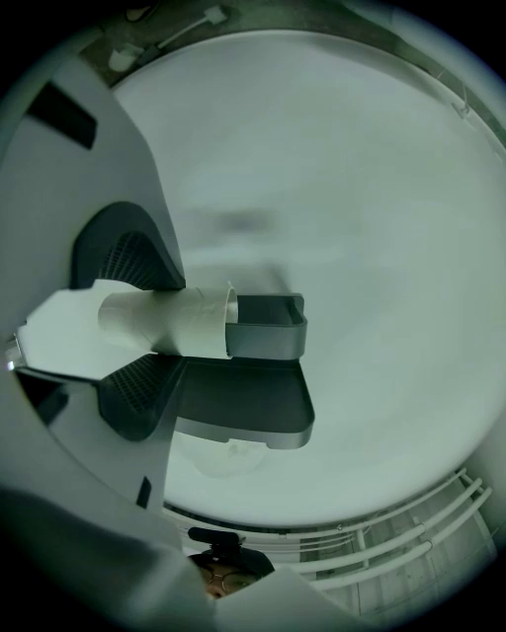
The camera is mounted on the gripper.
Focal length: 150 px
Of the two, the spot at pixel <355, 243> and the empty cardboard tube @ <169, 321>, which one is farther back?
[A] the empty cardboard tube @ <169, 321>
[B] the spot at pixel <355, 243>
[B] the spot at pixel <355, 243>
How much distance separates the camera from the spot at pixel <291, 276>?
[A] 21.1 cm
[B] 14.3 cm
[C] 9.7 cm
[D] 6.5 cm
[B] 14.3 cm
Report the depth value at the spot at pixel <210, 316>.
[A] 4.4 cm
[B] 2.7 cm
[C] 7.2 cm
[C] 7.2 cm
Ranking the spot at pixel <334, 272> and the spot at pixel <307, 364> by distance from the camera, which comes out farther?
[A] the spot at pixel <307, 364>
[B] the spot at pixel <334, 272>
[A] the spot at pixel <307, 364>
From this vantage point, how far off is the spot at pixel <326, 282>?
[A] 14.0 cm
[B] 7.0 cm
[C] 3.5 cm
[A] 14.0 cm
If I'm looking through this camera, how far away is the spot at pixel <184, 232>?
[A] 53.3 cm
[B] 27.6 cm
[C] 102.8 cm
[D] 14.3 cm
[D] 14.3 cm
